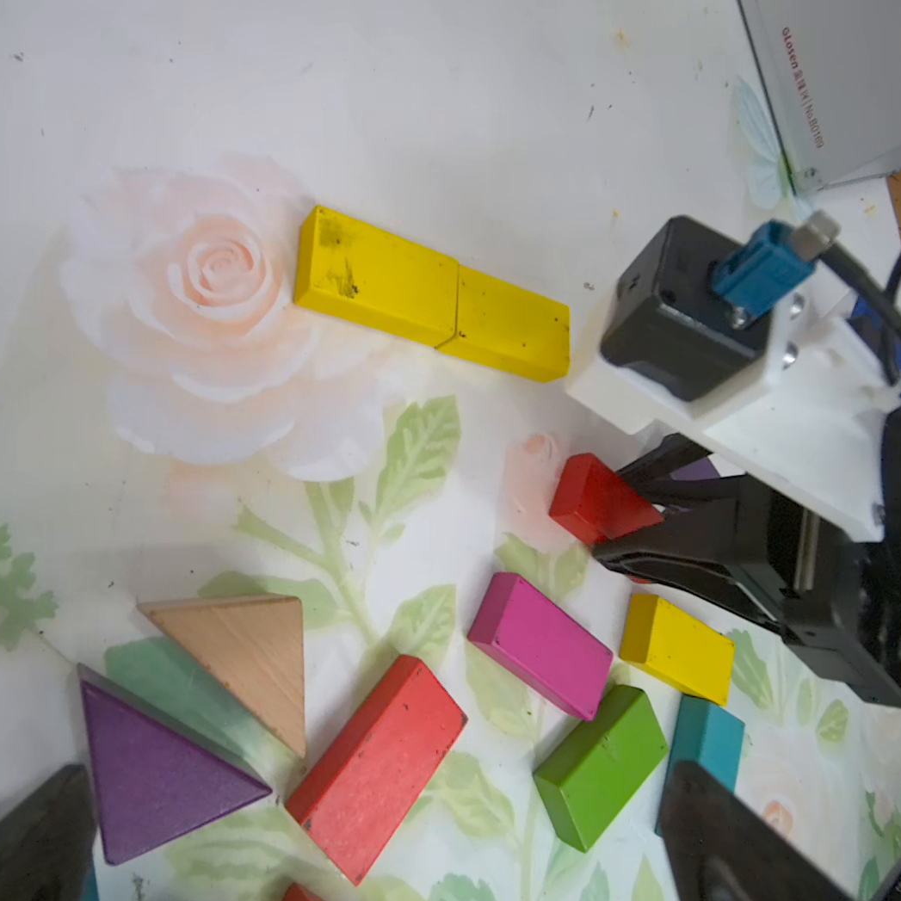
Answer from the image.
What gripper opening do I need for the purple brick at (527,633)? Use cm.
Maybe 3.1 centimetres.

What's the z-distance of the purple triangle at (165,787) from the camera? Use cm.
It's 14.3 centimetres away.

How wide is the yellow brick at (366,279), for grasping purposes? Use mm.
Approximately 33 millimetres.

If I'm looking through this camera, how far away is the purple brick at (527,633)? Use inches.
The camera is 8.8 inches from the purple brick at (527,633).

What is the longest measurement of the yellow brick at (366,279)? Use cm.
Somewhere around 6.2 centimetres.

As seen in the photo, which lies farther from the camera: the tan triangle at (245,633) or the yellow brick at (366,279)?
The yellow brick, it's more distant.

